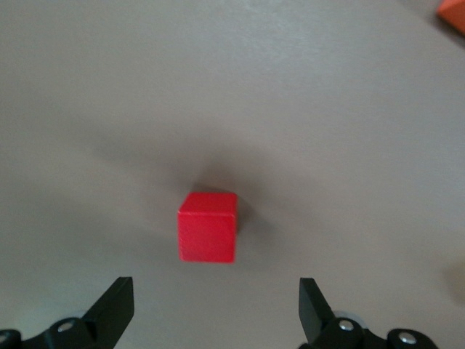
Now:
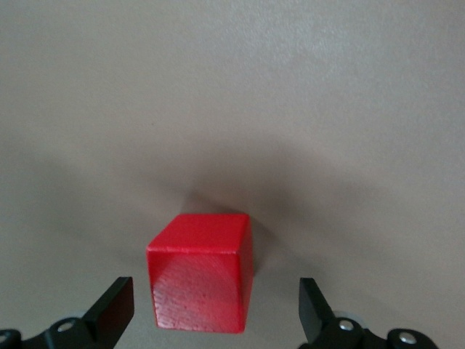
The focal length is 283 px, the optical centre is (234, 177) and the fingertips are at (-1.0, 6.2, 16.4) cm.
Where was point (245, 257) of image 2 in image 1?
[235, 219]
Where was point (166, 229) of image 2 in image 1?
[186, 201]
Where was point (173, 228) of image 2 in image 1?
[190, 200]
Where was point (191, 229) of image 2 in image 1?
[202, 201]
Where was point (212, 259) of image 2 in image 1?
[216, 219]
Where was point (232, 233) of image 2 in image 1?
[228, 204]
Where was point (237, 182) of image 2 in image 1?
[229, 173]
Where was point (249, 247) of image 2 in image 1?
[237, 214]
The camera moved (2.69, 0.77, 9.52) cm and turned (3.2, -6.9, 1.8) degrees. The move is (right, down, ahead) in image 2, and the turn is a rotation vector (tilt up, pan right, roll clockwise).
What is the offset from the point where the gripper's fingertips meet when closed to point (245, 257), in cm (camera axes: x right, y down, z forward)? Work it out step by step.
Same point in image 1: (235, 219)
Lens distortion: small
Without the rotation = (235, 219) rotated by (-3.2, 6.9, -1.8) degrees = (271, 235)
Parallax in x = 271 - 245 = 26 px
Pixels from centre = 271 - 234 = 37 px
Depth = (focal length * move right - pixels from centre * move ahead) / parallax = (283 * 2.69 - 37 * 9.52) / 26 = (761.27 - 352.24) / 26 = 409.03 / 26 = 15.7 cm
Right of the camera = (x - centre x) * depth / focal length = (245 - 234) * 15.7 / 283 = 0.6 cm
Down from the camera = (y - centre y) * depth / focal length = (257 - 177) * 15.7 / 283 = 4.4 cm
Offset = (right, down, depth) - fingertips = (0.6, 4.4, 15.7) - (-1.0, 6.2, 16.4) = (1.6, -1.8, -0.7) cm
Between the fingers? no
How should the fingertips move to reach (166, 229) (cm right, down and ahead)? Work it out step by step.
Same point in image 1: (186, 201)
Lens distortion: small
Without the rotation = (186, 201) rotated by (-3.2, 6.9, -1.8) degrees = (221, 218)
Parallax in x = 221 - 166 = 55 px
Pixels from centre = 221 - 234 = -13 px
Depth = (focal length * move right - pixels from centre * move ahead) / parallax = (283 * 2.69 - (-13) * 9.52) / 55 = (761.27 - (-123.76)) / 55 = 885.03 / 55 = 16.1 cm
Right of the camera = (x - centre x) * depth / focal length = (166 - 234) * 16.1 / 283 = -3.9 cm
Down from the camera = (y - centre y) * depth / focal length = (229 - 177) * 16.1 / 283 = 3.0 cm
Offset = (right, down, depth) - fingertips = (-3.9, 3.0, 16.1) - (-1.0, 6.2, 16.4) = (-2.9, -3.2, -0.3) cm
Between the fingers? no
